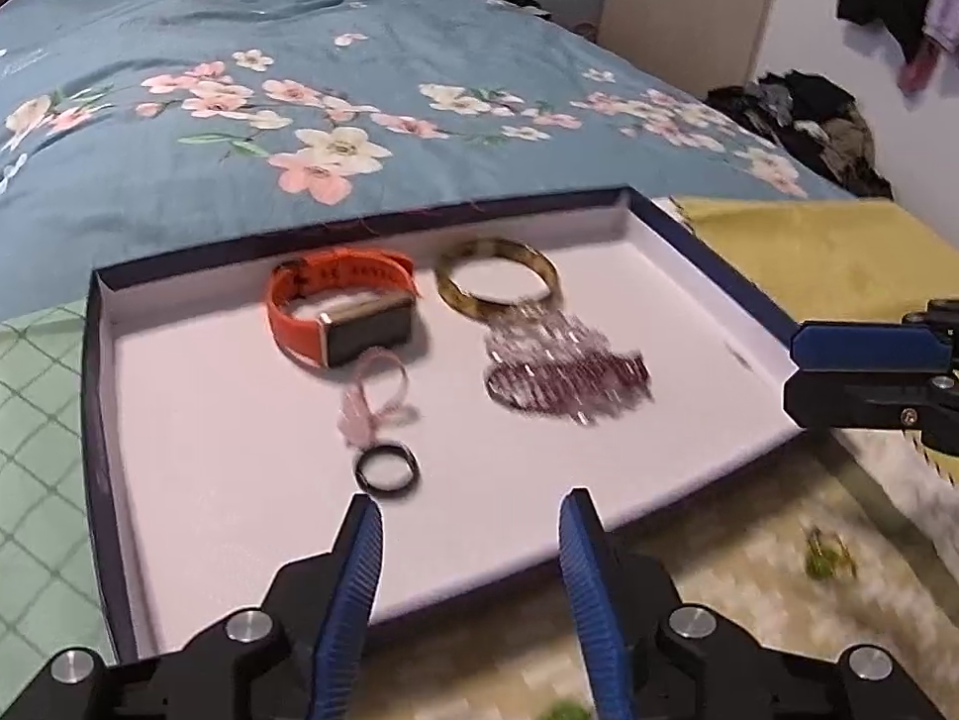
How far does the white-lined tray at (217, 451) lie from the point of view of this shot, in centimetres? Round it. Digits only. 21
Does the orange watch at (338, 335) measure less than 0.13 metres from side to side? yes
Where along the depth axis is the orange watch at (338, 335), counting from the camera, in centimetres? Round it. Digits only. 24
